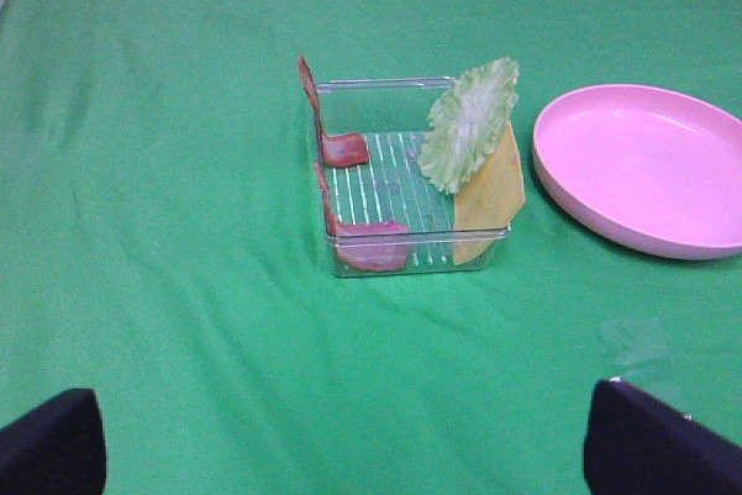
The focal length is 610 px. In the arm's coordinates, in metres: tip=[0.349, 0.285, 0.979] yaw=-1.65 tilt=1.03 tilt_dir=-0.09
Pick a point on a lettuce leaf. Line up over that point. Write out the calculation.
Lettuce leaf: at (471, 120)
Where the gripper would land: below the picture
Error right in the picture ≈ 0.111 m
Error up in the picture ≈ 0.356 m
Picture right, in the arm's axes = (cos(yaw), sin(yaw)) = (cos(-1.65), sin(-1.65)) = (-0.079, -0.997)
Picture up, in the arm's axes = (-sin(yaw), cos(yaw)) = (0.997, -0.079)
Move = error right × picture right + error up × picture up = 0.111 × (-0.079, -0.997) + 0.356 × (0.997, -0.079) = (0.346, -0.139) m
Target = tip + move = (0.349, 0.285) + (0.346, -0.139) = (0.695, 0.146) m
Length of the move = √(0.346² + (-0.139)²) = 0.373 m
Lined up already (within 0.02 m)? 0.373 ≥ 0.02, so no
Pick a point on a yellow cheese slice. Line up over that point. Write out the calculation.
Yellow cheese slice: at (498, 194)
Where the gripper would land: below the picture
Error right in the picture ≈ 0.121 m
Error up in the picture ≈ 0.270 m
Picture right, in the arm's axes = (cos(yaw), sin(yaw)) = (cos(-1.65), sin(-1.65)) = (-0.079, -0.997)
Picture up, in the arm's axes = (-sin(yaw), cos(yaw)) = (0.997, -0.079)
Move = error right × picture right + error up × picture up = 0.121 × (-0.079, -0.997) + 0.270 × (0.997, -0.079) = (0.260, -0.142) m
Target = tip + move = (0.349, 0.285) + (0.260, -0.142) = (0.609, 0.143) m
Length of the move = √(0.260² + (-0.142)²) = 0.296 m
Lined up already (within 0.02 m)? 0.296 ≥ 0.02, so no
